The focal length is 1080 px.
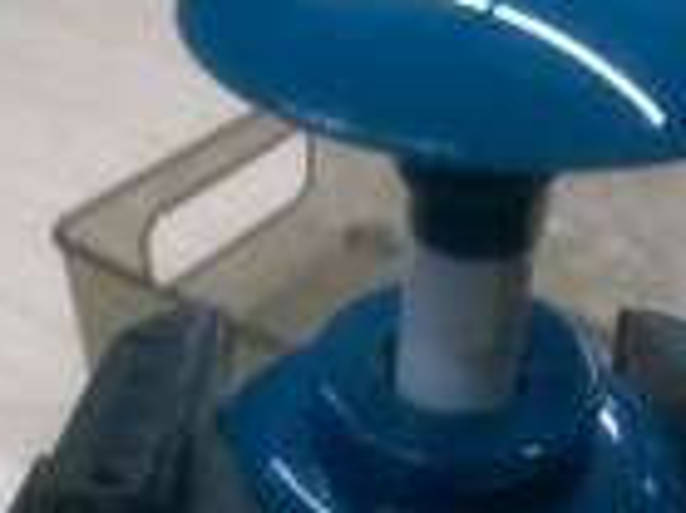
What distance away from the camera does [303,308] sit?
39.2 centimetres

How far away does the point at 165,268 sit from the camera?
16.58 inches

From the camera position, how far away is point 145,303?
0.279 m

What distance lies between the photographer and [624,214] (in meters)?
0.363

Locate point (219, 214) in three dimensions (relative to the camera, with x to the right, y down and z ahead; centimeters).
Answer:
(-5.2, -1.7, 45.2)

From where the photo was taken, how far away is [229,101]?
535 millimetres

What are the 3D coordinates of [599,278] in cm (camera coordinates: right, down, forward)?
(9.0, 0.8, 38.0)

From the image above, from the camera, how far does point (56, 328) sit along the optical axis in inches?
15.24

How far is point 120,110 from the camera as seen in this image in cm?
52.8

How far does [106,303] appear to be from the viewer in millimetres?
294

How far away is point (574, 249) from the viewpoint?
1.248 feet

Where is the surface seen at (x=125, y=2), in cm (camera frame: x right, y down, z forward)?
(-12.9, -15.0, 64.2)
